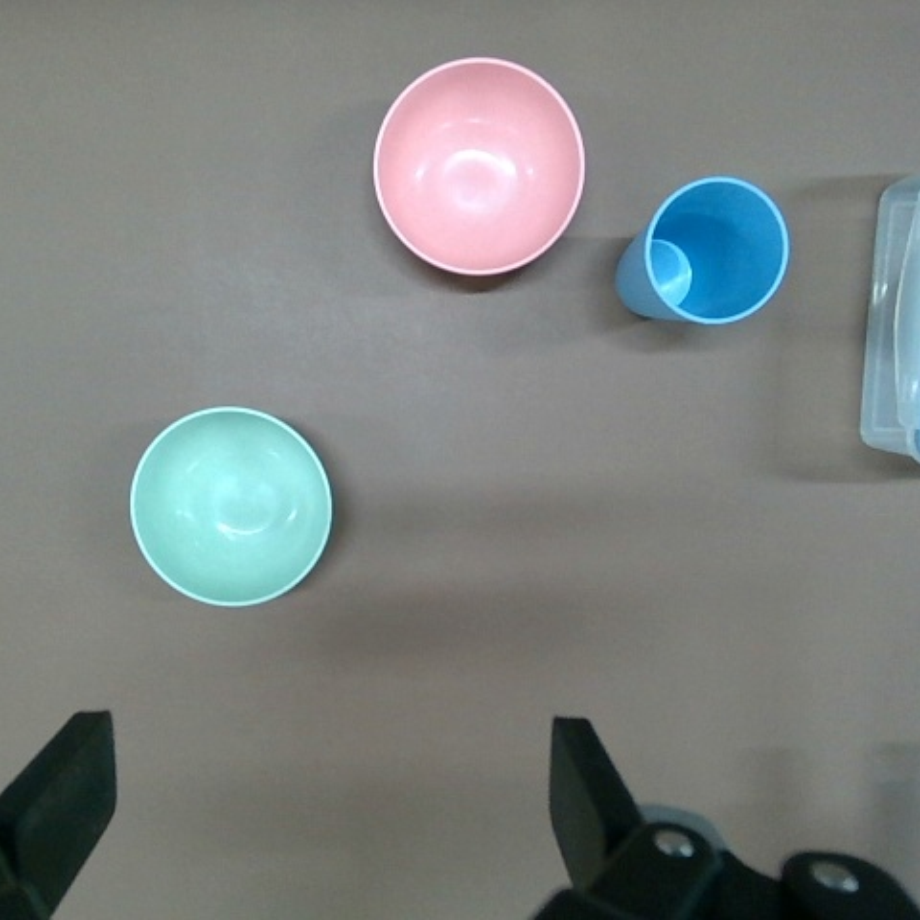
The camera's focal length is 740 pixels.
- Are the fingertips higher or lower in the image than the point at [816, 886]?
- Higher
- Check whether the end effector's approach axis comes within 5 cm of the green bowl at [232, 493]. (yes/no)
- No
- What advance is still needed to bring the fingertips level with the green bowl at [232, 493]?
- ~38.4 cm
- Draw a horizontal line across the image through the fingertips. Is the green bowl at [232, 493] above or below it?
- Above
